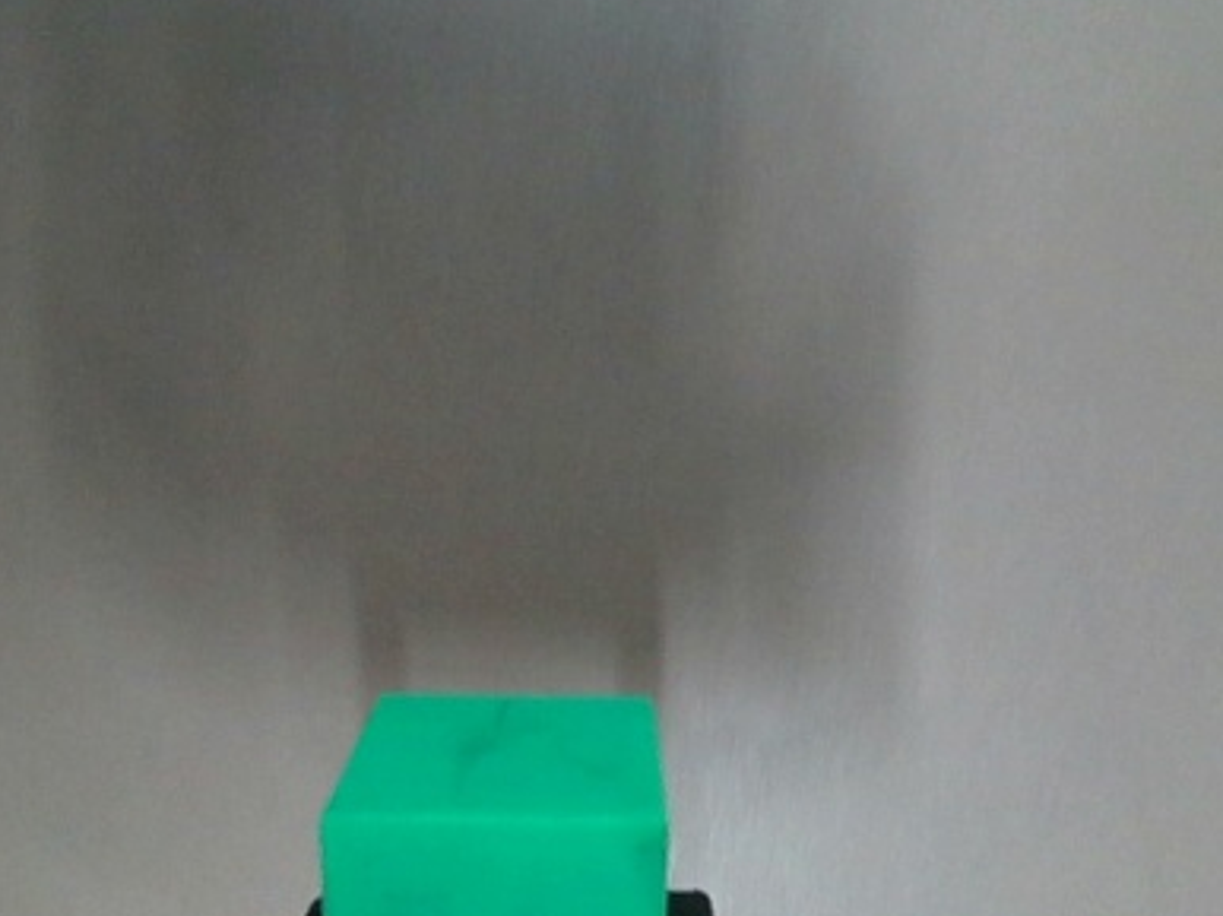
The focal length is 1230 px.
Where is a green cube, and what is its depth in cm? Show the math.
Pixel: (495, 825)
Edge pixels: (324, 904), (663, 904)
Size in the image = 663 − 324 = 339 px
Actual size ≈ 3.4 cm
Depth = focal length × actual size ÷ size in the image = 1230 × 3.4 ÷ 339 = 12.3 cm
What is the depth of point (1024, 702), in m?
0.202
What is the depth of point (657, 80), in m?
0.193
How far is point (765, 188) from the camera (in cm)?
19.4
